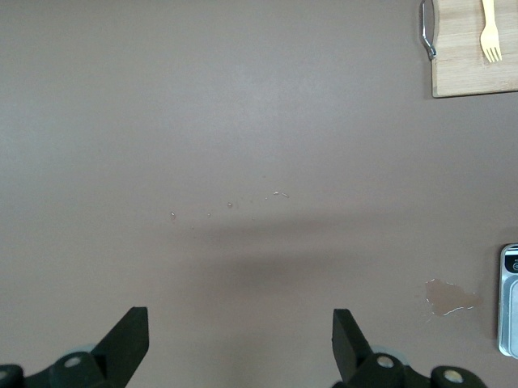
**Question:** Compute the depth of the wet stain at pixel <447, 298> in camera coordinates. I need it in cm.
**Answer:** About 55.9 cm from the camera.

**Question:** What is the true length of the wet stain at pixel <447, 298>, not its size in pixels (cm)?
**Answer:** Estimated 8.7 cm.

